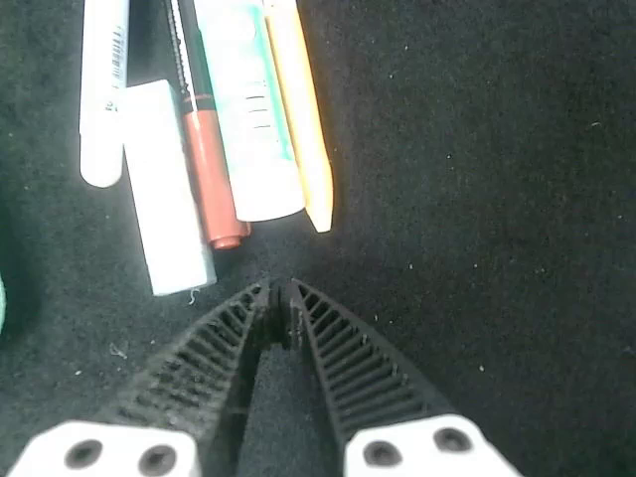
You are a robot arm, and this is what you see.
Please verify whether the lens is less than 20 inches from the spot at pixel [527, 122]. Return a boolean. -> true
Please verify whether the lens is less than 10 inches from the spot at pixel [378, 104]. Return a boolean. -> true
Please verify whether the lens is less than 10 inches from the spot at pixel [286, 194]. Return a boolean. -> true
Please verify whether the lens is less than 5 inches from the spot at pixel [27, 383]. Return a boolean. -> false
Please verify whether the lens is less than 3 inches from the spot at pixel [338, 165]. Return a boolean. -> false
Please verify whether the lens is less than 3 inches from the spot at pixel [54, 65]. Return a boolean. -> false
